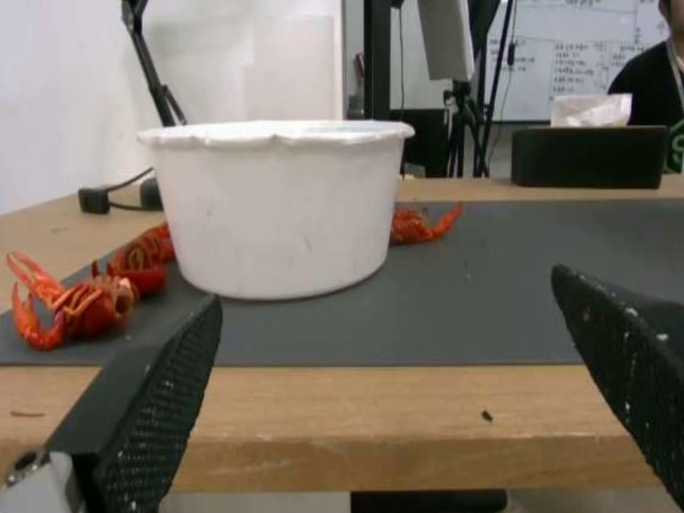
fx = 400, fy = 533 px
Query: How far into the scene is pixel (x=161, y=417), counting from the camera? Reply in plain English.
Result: In this image, the depth of pixel (x=161, y=417) is roughly 8.6 cm.
